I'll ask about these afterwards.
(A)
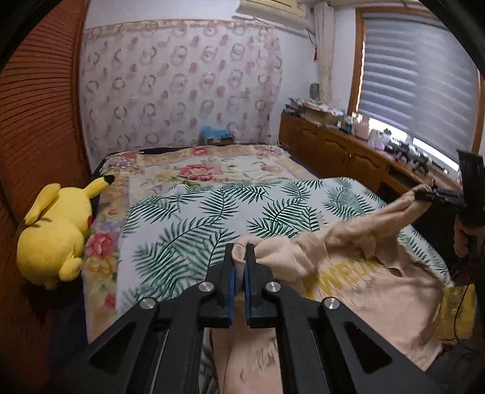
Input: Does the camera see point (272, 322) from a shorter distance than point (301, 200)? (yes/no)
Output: Yes.
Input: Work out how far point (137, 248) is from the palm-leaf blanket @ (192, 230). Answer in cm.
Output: About 10.5 cm.
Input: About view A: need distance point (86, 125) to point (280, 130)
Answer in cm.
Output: About 236.3 cm.
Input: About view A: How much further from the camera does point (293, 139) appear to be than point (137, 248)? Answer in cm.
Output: About 186.8 cm.
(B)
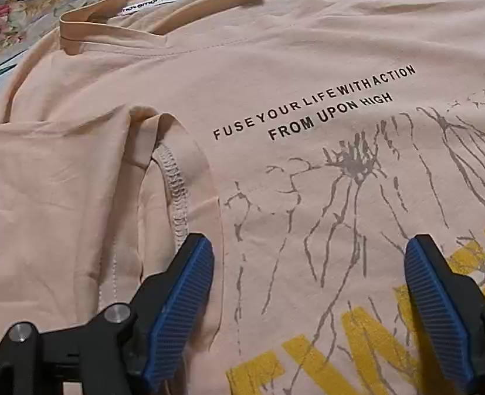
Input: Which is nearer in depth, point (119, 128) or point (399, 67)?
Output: Point (119, 128).
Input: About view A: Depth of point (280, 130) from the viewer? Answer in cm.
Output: About 235.5 cm.
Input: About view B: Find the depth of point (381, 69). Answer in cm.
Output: About 16.3 cm.
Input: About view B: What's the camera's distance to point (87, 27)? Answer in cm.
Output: About 20.4 cm.
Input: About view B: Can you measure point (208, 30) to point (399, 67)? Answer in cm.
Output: About 11.6 cm.
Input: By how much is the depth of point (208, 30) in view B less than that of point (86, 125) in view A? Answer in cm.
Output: 117.5 cm.
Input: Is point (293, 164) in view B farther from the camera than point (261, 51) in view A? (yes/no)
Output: No.
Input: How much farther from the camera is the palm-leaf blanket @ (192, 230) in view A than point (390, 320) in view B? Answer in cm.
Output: 21.5 cm.
